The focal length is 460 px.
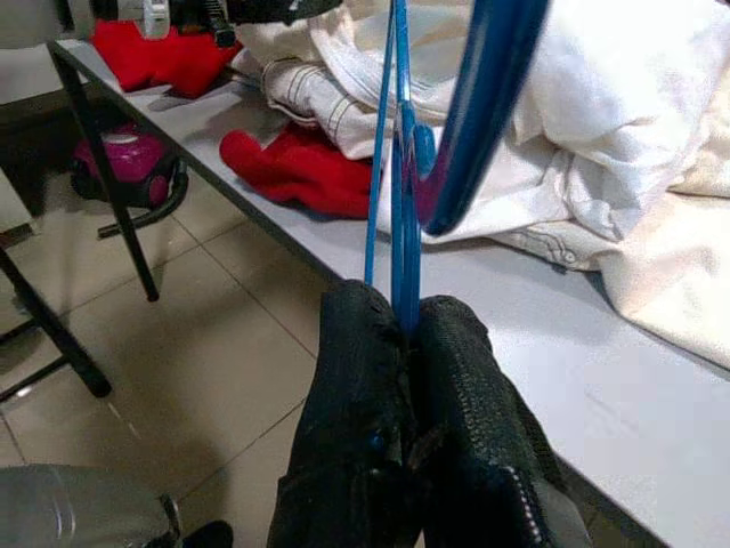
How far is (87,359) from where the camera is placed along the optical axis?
3.292ft

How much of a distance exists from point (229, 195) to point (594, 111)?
0.252 m

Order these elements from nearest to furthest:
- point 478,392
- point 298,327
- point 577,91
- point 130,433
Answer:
point 478,392, point 577,91, point 130,433, point 298,327

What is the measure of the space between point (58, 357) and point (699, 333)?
1.193 metres

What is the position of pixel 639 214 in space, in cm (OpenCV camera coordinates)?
(15.8, -3.3, 25.8)

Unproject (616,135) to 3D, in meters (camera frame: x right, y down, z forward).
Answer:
(0.140, -0.076, 0.249)

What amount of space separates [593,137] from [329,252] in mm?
169

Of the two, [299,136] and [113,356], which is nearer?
[299,136]

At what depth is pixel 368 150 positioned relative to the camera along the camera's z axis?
11.85 inches

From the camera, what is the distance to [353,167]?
30.7 cm

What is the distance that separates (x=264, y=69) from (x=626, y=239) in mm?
269

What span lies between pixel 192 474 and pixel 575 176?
892 mm

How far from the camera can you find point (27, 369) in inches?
40.83

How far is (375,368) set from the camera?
0.219 ft

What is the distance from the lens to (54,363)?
1.023 meters

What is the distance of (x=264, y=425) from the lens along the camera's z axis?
0.958 m

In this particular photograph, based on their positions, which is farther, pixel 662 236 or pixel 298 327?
pixel 298 327

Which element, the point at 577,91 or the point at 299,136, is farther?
the point at 299,136

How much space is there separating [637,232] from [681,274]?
1.62 inches

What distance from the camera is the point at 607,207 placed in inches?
10.37

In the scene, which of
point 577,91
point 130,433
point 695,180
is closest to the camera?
point 577,91

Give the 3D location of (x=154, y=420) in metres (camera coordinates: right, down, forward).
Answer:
(-0.440, 0.313, 0.953)

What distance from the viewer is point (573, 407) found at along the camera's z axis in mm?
234
